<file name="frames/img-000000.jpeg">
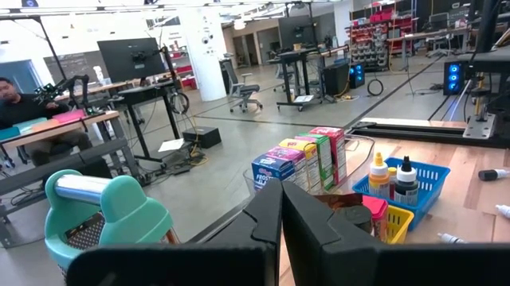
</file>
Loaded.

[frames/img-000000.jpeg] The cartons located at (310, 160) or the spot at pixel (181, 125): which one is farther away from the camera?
the spot at pixel (181, 125)

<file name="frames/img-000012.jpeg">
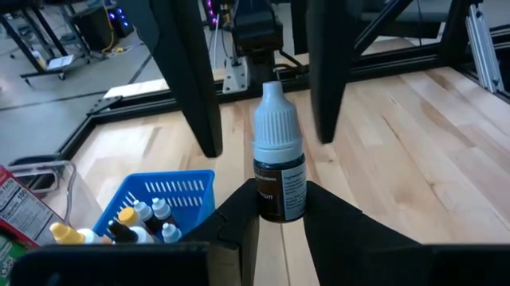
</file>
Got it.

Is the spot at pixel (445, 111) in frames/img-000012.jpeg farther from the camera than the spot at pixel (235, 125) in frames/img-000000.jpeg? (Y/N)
N

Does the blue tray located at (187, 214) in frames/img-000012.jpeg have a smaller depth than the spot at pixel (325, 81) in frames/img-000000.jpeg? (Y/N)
Y

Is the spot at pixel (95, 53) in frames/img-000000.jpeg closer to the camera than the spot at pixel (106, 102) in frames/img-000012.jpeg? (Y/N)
N

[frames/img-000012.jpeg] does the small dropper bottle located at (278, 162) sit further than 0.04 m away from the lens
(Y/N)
Y

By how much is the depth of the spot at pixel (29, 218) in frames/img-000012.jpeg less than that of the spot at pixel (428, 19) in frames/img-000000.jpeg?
3.58 m

